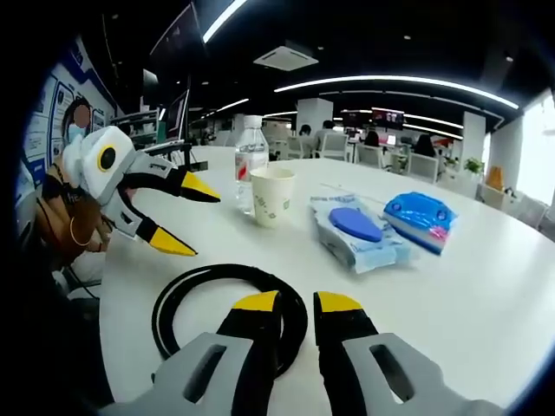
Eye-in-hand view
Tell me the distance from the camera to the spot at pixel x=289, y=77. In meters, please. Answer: That's 3.80 meters.
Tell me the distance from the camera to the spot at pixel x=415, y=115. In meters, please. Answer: That's 3.67 meters.
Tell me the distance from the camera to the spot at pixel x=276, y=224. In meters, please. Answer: That's 0.29 meters.
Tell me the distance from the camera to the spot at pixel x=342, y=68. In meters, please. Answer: That's 3.07 meters.
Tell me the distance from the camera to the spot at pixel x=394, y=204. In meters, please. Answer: That's 0.30 meters.
